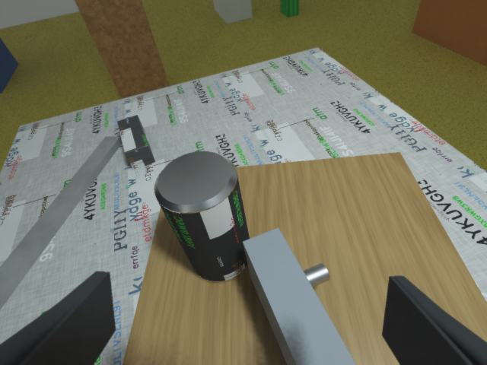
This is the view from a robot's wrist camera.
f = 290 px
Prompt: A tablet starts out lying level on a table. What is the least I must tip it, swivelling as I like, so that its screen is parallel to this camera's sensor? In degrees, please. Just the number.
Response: 44

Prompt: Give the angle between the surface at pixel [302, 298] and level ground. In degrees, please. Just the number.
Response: 0

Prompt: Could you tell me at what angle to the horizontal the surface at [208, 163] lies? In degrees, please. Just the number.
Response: 0

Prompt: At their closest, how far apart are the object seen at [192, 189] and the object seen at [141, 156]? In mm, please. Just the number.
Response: 161

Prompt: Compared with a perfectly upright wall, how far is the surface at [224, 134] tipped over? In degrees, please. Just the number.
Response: 90

